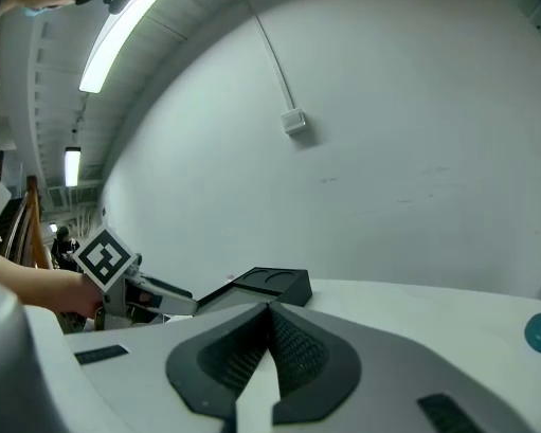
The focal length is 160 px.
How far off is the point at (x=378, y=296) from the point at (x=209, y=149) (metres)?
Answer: 0.991
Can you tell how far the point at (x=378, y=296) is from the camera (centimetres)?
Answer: 31.1
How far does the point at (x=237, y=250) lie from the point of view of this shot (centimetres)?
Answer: 85.4
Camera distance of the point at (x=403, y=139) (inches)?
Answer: 17.8
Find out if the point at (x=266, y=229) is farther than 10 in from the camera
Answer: yes
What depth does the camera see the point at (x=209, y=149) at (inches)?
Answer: 33.5
